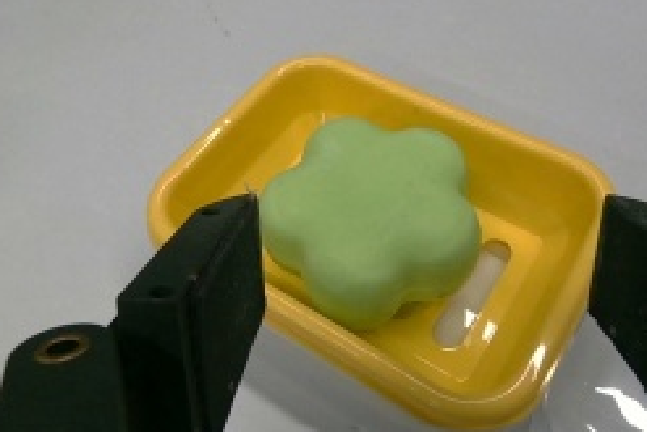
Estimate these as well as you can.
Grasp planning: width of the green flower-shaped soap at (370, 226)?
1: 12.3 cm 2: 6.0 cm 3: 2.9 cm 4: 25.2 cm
2: 6.0 cm
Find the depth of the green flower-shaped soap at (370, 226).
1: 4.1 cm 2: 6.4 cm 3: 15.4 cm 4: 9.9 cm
3: 15.4 cm
